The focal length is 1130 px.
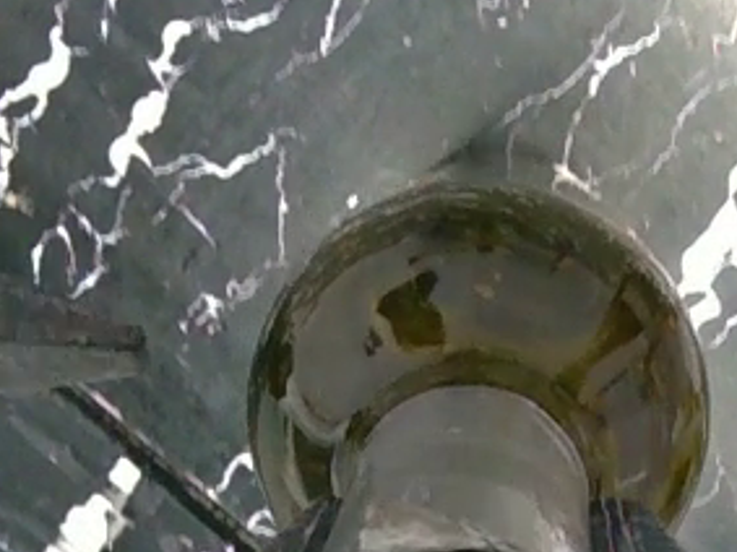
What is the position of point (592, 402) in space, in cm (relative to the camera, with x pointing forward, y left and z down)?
(14.6, -3.0, 1.7)

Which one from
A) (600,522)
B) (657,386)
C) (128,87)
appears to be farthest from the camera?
(128,87)

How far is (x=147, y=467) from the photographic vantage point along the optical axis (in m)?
0.408

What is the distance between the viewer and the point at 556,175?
351 millimetres

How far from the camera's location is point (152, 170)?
38.3cm

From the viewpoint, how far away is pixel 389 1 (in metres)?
0.354

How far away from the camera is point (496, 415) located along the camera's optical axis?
0.414 ft

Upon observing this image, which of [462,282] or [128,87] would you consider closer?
[462,282]

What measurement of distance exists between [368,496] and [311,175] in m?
0.267

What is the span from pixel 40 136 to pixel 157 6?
2.32 inches

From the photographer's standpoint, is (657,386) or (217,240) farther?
(217,240)

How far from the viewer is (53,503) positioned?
1.379ft

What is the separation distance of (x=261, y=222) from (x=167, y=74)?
0.054m

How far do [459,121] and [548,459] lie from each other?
0.806 feet

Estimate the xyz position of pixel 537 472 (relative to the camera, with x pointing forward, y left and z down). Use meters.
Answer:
(0.112, -0.017, 0.020)

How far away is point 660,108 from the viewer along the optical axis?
1.113 ft

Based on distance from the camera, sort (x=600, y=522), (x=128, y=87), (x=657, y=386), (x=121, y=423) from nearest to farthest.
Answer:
(x=600, y=522) < (x=657, y=386) < (x=128, y=87) < (x=121, y=423)

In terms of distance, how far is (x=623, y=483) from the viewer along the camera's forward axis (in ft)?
0.490

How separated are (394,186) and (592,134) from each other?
0.064m

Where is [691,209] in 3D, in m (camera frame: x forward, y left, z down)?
(0.343, -0.100, -0.021)

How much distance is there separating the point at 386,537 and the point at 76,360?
0.119 ft

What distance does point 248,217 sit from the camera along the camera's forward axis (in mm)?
378
